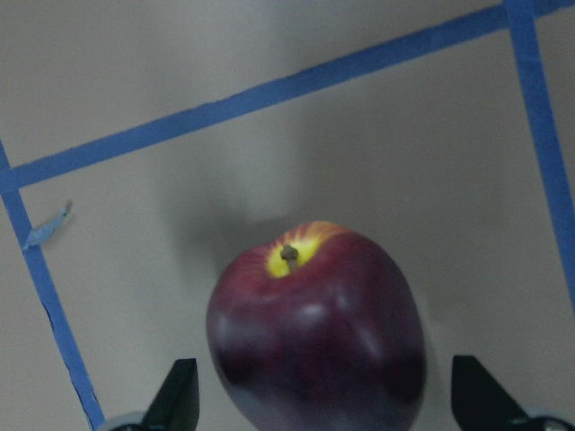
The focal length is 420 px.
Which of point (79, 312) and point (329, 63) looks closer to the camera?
point (329, 63)

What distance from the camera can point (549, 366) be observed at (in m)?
0.195

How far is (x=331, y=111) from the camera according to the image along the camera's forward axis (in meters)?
0.181

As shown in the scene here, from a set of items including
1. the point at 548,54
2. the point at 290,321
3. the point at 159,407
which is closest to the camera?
the point at 159,407

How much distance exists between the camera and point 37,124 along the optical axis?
0.192 meters

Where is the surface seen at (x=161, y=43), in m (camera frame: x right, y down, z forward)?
(-0.058, -0.074, 0.181)

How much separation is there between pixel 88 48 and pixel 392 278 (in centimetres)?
16.3

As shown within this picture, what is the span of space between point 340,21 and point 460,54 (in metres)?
0.050

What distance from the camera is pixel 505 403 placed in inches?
4.29

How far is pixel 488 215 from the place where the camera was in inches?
7.16

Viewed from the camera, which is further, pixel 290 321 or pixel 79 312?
pixel 79 312

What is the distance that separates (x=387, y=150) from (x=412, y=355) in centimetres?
8.5

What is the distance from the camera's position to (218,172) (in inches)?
7.50

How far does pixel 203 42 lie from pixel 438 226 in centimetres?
13.0

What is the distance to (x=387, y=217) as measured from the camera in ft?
0.619

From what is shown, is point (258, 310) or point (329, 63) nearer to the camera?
point (258, 310)

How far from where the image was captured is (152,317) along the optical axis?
206 millimetres

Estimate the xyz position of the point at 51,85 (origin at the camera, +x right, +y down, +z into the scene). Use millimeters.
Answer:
(-110, -59, 190)

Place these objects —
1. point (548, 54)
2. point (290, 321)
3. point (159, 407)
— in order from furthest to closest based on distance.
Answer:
point (548, 54)
point (290, 321)
point (159, 407)

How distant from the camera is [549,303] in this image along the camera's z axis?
0.612ft

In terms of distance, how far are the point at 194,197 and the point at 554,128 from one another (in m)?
0.157

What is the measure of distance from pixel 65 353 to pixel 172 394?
122 millimetres

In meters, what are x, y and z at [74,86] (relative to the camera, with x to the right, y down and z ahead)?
(-0.100, -0.058, 0.189)
